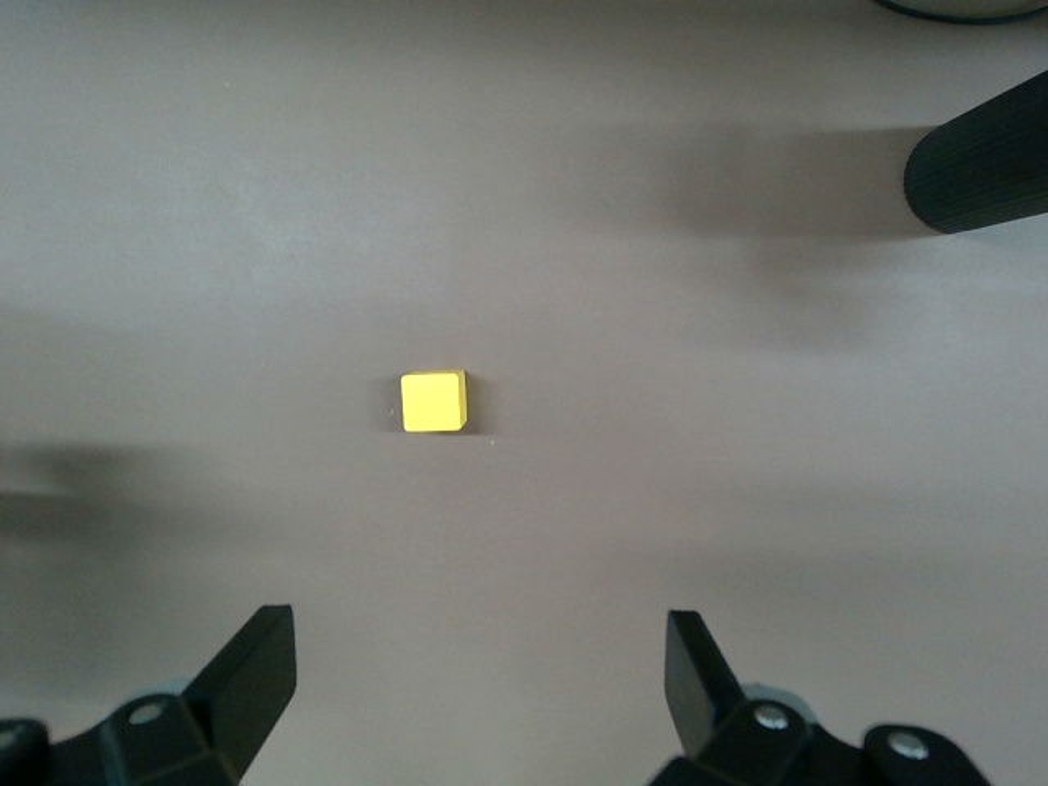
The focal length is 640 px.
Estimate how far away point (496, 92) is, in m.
0.56
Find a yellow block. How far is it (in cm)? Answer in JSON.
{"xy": [431, 393], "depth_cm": 54.3}
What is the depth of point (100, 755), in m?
0.10
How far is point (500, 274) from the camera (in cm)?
58.2
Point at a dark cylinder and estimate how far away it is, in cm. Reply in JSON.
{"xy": [976, 172], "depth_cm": 44.8}
